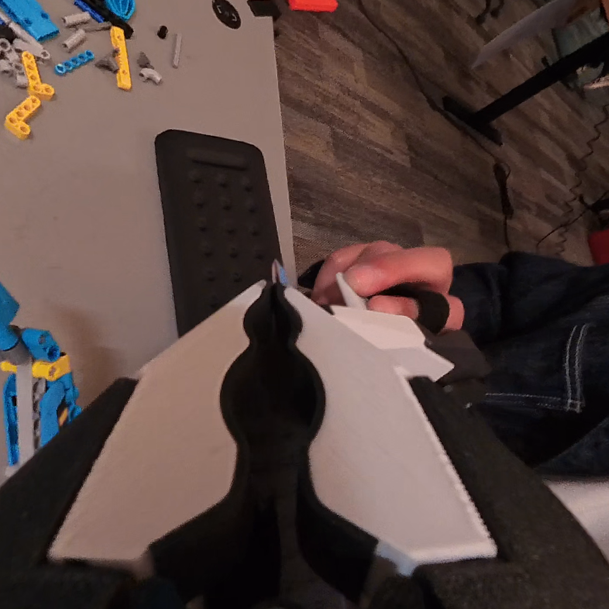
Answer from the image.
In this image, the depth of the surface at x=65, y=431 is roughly 7.9 cm.
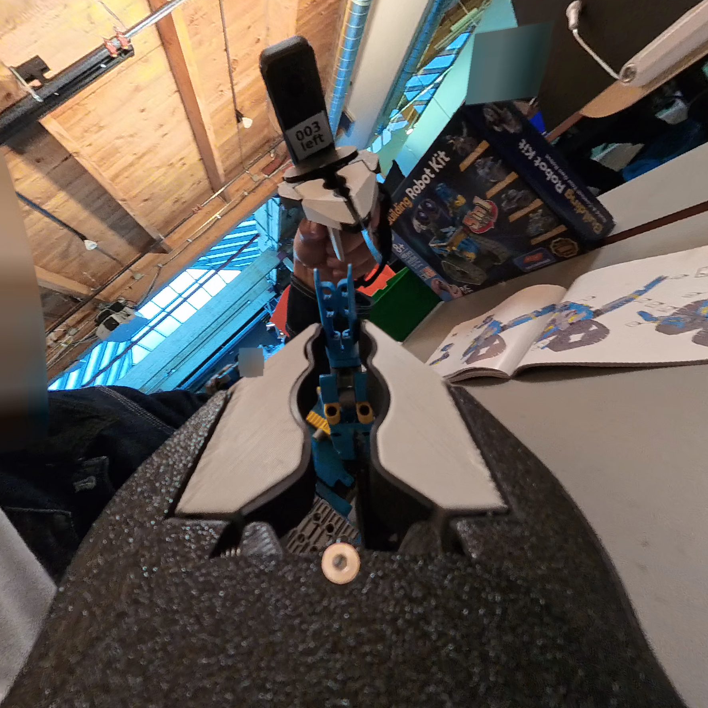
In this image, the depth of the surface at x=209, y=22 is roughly 296.2 cm.
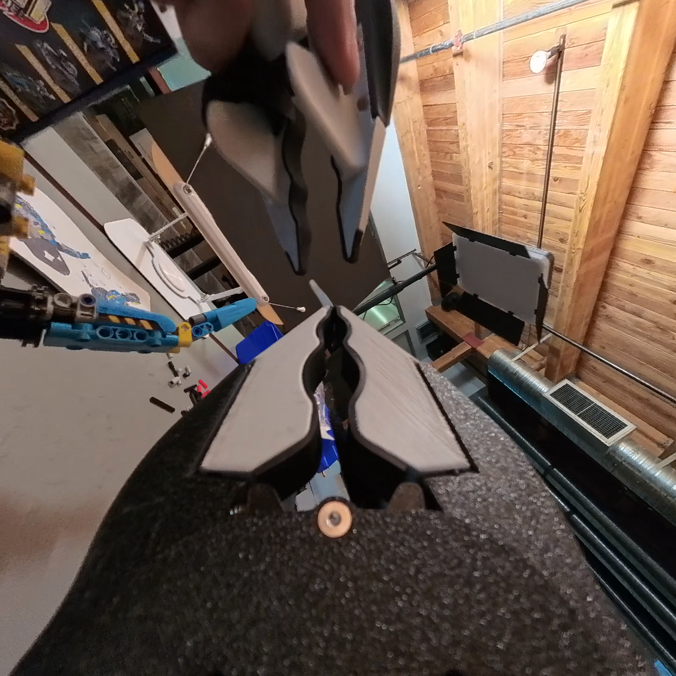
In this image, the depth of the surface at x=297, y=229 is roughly 15.4 cm.
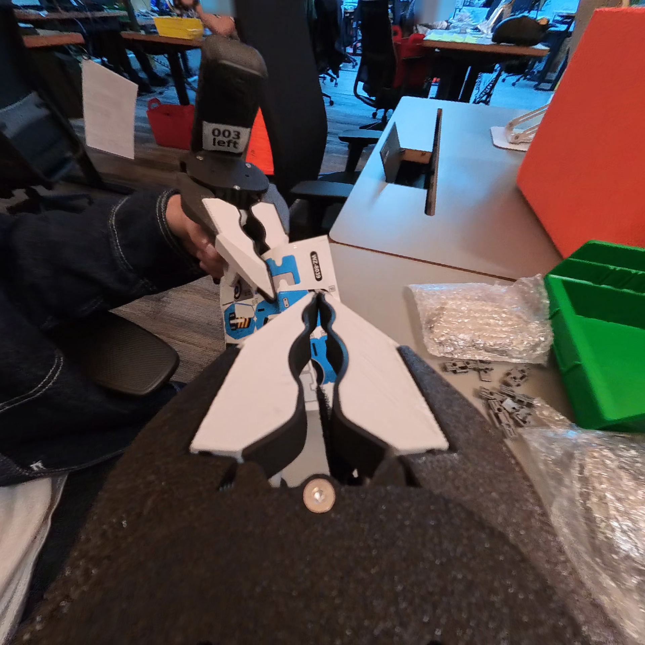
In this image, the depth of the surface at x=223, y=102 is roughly 20.7 cm.
